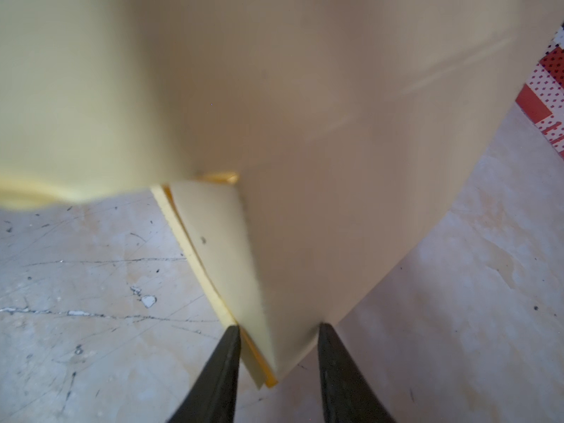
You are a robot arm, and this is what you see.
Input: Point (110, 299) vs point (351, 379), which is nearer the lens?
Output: Point (351, 379)
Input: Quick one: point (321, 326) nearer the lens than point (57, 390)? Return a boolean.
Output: True
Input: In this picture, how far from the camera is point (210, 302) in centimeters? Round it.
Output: 14 centimetres
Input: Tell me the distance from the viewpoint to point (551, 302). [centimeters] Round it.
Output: 21 centimetres
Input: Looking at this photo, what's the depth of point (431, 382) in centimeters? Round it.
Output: 16 centimetres
